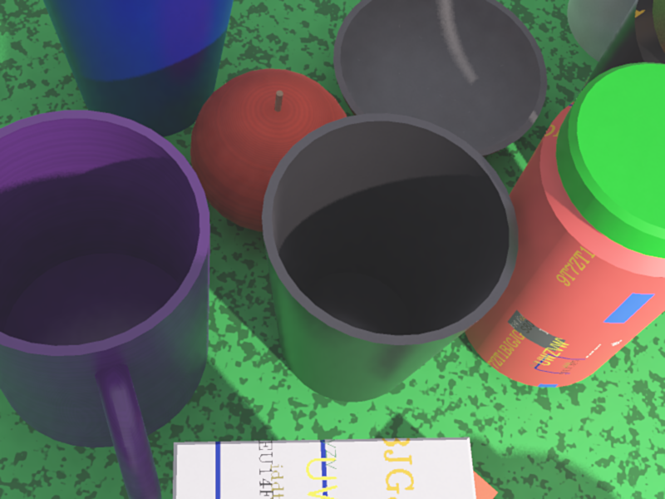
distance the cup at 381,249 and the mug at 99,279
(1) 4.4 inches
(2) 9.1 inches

1

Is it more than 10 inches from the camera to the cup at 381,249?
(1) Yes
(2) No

1

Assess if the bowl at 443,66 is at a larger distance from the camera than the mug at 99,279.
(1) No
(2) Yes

2

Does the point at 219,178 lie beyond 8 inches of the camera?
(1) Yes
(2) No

1

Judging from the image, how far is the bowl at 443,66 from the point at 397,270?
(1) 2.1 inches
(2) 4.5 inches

2

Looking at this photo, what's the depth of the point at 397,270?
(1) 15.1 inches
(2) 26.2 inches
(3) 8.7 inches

1

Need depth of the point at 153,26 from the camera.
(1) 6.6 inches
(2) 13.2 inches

2

